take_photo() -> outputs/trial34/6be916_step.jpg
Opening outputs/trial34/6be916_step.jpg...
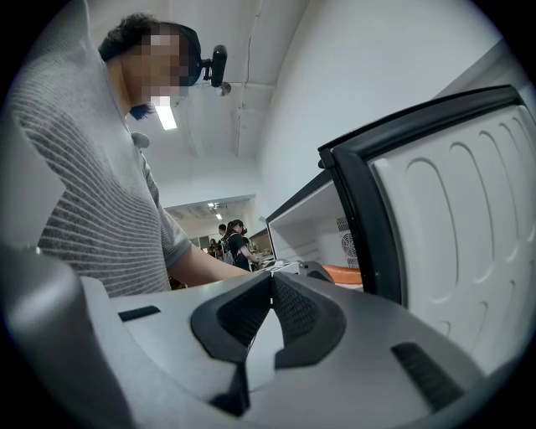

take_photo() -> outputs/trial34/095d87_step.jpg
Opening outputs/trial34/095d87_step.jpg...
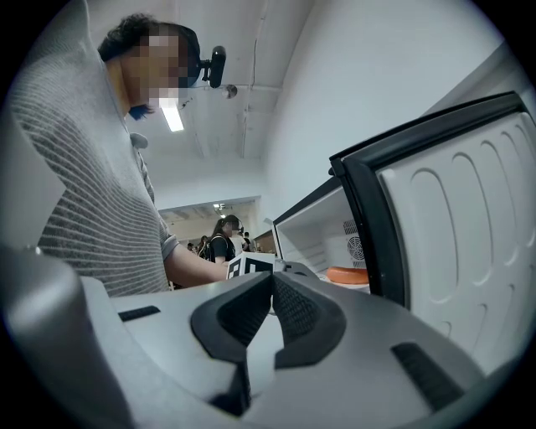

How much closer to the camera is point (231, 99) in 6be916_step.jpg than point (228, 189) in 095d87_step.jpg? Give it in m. 1.24m.
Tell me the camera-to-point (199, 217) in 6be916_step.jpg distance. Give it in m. Approx. 4.46m.
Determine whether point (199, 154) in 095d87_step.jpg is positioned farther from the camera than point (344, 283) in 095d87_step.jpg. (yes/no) Yes.
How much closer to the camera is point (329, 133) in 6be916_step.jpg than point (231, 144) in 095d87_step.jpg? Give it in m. 1.75m.
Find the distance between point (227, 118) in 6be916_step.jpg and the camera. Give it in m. Approx. 1.96m.
